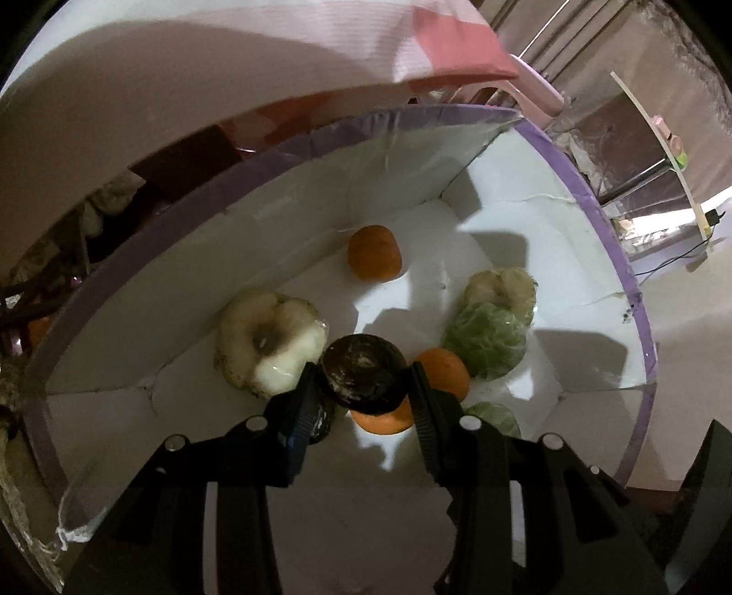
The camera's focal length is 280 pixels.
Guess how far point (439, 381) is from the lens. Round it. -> Close to 16 centimeters.
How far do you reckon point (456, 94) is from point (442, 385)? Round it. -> Looks like 98 centimeters.
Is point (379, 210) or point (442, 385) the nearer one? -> Going with point (442, 385).
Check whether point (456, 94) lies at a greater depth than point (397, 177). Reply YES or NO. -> YES
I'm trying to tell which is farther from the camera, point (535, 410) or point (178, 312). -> Point (535, 410) lies farther out.
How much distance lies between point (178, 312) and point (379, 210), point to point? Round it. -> 14 centimeters or so.
